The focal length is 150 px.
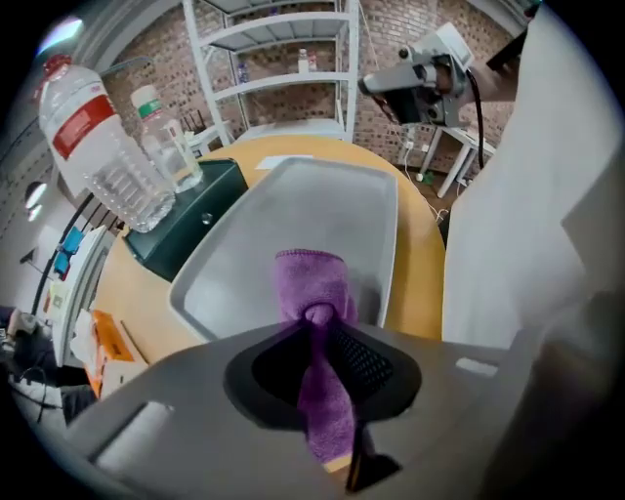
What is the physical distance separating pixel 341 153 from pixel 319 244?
1.124 ft

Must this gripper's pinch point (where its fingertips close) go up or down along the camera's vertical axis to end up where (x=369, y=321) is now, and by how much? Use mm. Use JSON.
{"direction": "down", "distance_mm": 27}

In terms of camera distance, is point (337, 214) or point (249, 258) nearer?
point (249, 258)

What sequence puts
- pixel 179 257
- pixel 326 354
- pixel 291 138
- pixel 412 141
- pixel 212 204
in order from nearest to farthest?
pixel 326 354 < pixel 179 257 < pixel 212 204 < pixel 291 138 < pixel 412 141

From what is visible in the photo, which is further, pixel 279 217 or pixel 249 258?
pixel 279 217

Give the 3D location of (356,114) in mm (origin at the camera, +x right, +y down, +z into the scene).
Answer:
(436, -1383, 1178)

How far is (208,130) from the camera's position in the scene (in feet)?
3.085

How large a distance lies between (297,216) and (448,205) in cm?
192.5

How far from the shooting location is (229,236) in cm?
21.9

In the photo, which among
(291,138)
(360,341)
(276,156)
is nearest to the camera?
(360,341)

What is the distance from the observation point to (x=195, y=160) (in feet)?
0.715

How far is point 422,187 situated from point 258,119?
2004 mm

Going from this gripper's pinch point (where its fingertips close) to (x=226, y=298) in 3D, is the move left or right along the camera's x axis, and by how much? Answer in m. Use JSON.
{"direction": "left", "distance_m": 0.120}

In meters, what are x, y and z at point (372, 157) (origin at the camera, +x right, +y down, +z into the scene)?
(0.169, -0.265, 0.374)

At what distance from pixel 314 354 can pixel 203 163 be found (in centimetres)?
41.7

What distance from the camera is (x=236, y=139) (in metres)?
1.349

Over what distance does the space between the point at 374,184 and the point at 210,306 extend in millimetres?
348

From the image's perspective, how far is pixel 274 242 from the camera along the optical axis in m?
0.209

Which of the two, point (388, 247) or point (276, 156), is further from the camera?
point (276, 156)

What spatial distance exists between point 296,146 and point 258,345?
0.548 meters

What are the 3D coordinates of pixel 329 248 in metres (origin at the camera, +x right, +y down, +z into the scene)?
(0.020, 0.000, 0.200)

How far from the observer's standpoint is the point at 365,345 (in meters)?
0.064

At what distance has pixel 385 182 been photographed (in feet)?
0.910

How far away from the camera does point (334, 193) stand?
0.262 metres

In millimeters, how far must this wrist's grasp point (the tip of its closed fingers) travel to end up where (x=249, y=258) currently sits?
138

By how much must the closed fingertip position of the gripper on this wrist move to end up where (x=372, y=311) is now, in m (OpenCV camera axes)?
(0.057, 0.017, 0.043)

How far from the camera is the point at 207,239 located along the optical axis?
0.197m
